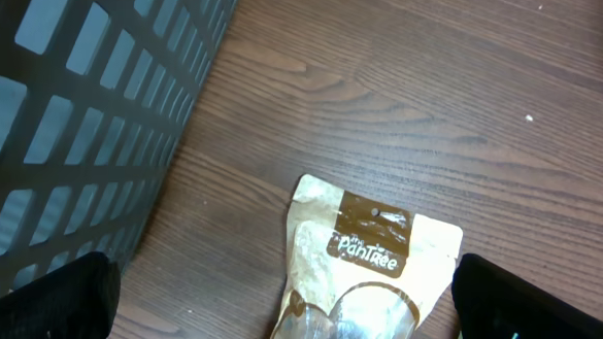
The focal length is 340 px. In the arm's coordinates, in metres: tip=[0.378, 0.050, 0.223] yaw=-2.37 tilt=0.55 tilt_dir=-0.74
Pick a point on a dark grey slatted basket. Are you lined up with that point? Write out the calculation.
Dark grey slatted basket: at (81, 44)
Where the gripper would land: (281, 212)
Error right in the image ≈ -0.072 m
Error up in the image ≈ 0.076 m
Image right, in the arm's axes = (cos(yaw), sin(yaw)) = (cos(-2.37), sin(-2.37)) = (-0.717, -0.697)
Image up, in the arm's axes = (-sin(yaw), cos(yaw)) = (0.697, -0.717)
Move = error right * image right + error up * image up = -0.072 * (-0.717, -0.697) + 0.076 * (0.697, -0.717) = (0.105, -0.004) m
New position = tip + move = (0.378, 0.050) + (0.105, -0.004) = (0.483, 0.046) m
Length of the move = sqrt(0.105^2 + (-0.004)^2) = 0.105 m
Lined up (within 0.02 m)? 0.105 >= 0.02, so no
